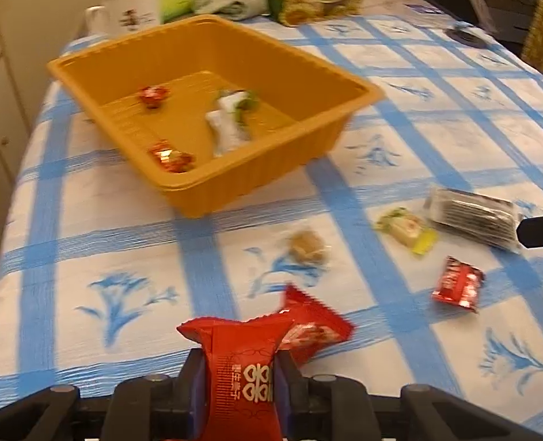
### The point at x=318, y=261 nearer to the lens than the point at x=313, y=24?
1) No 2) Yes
2

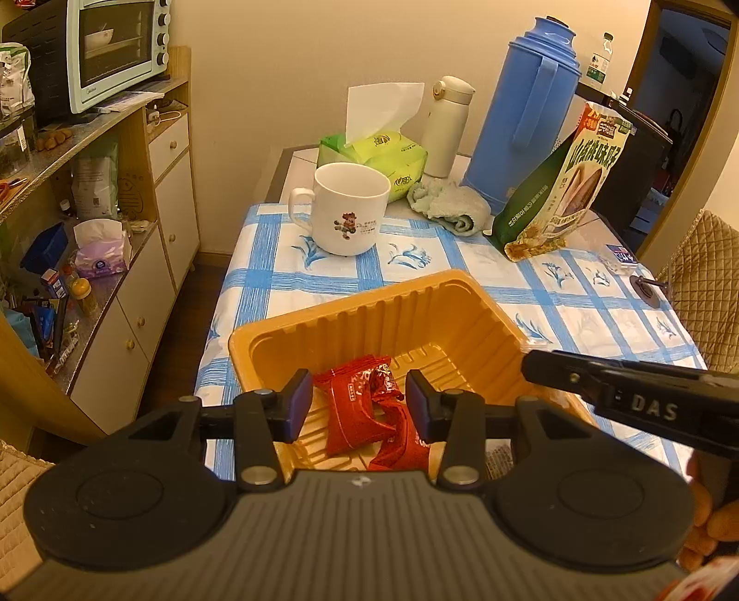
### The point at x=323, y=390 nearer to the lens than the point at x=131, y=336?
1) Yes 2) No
1

